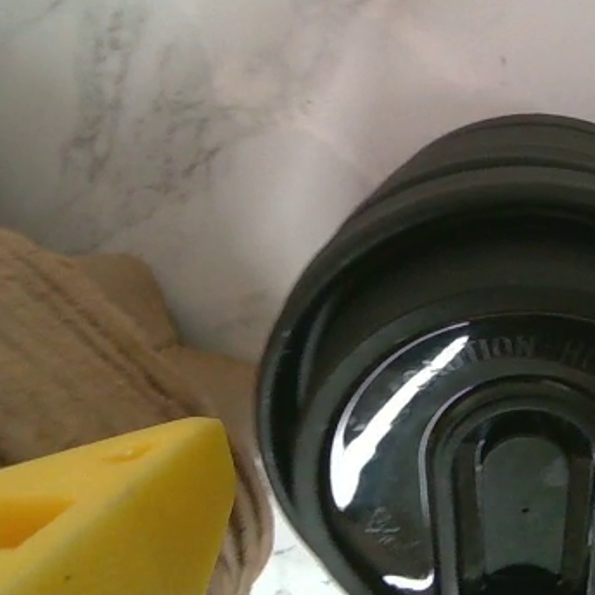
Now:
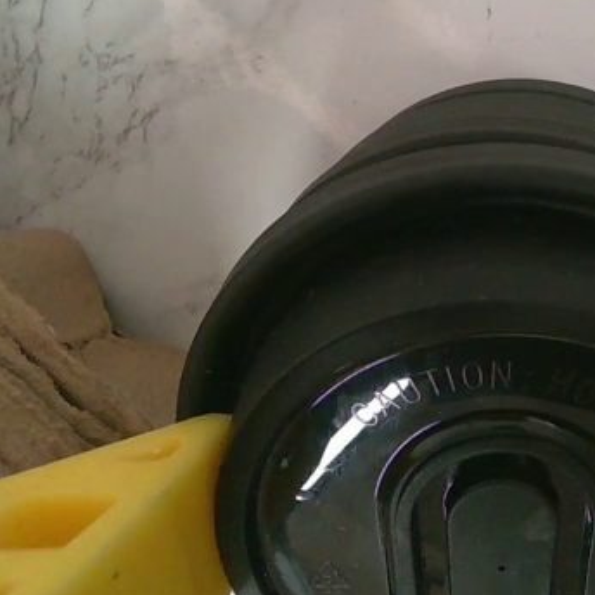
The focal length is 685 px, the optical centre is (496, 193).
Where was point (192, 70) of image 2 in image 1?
[250, 113]
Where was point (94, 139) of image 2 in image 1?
[163, 174]
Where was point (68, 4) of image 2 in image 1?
[145, 60]
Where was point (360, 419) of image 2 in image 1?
[414, 384]
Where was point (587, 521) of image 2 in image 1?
[594, 469]
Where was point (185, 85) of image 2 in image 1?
[244, 127]
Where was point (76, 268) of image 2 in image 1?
[147, 287]
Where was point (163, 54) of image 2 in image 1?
[225, 101]
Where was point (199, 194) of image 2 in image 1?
[254, 220]
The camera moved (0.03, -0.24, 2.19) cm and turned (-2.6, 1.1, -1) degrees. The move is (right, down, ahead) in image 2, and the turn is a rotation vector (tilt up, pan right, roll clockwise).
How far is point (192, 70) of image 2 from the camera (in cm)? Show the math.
Match in image 1: (250, 113)
Lens distortion: small
Without the rotation = (250, 113) rotated by (2.6, -1.1, 1) degrees = (235, 76)
Shift in x = 235 - 192 = 43 px
Pixels from centre = 235 - 496 = -261 px
Depth = (focal length * move right - pixels from centre * move ahead) / shift = (685 * 0.03 - (-261) * 2.19) / 43 = (20.55 - (-571.59)) / 43 = 592.14 / 43 = 13.8 cm
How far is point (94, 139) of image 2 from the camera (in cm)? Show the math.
Match in image 1: (163, 174)
Lens distortion: small
Without the rotation = (163, 174) rotated by (2.6, -1.1, 1) degrees = (146, 136)
Shift in x = 146 - 94 = 52 px
Pixels from centre = 146 - 496 = -350 px
Depth = (focal length * move right - pixels from centre * move ahead) / shift = (685 * 0.03 - (-350) * 2.19) / 52 = (20.55 - (-766.5)) / 52 = 787.05 / 52 = 15.1 cm
